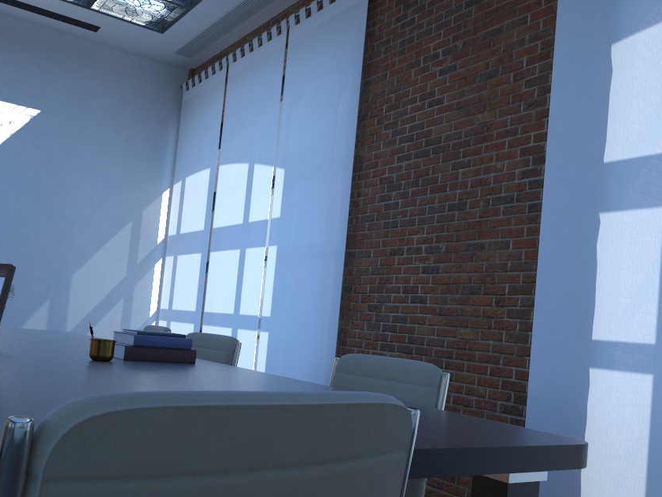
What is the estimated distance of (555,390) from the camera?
3.45 metres

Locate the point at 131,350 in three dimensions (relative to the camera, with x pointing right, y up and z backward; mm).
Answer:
(-764, -390, -2678)

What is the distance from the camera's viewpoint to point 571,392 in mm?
3372

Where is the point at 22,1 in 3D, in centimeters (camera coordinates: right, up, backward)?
(-310, 247, -728)

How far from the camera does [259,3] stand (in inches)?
266

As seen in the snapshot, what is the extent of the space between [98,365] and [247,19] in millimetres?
5519

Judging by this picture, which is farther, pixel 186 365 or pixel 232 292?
pixel 232 292

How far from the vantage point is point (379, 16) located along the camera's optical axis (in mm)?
5400

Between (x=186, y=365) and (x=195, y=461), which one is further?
(x=186, y=365)

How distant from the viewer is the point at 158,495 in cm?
65

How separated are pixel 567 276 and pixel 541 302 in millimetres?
202

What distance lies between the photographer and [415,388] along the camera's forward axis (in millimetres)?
2191

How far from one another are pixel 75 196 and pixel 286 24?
3.16m

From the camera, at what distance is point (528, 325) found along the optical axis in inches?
148

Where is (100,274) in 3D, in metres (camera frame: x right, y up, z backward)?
(-2.63, -0.30, -8.01)

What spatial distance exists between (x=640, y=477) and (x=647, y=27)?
6.86 ft

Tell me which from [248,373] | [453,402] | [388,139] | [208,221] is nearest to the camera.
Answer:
[248,373]

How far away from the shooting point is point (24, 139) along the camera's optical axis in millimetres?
7653

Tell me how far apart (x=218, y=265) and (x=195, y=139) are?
5.76ft

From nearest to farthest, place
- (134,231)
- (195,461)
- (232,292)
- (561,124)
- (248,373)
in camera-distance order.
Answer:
(195,461)
(248,373)
(561,124)
(232,292)
(134,231)

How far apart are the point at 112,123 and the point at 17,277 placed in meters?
2.05

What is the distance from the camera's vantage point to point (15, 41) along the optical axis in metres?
7.66

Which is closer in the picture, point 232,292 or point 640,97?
point 640,97
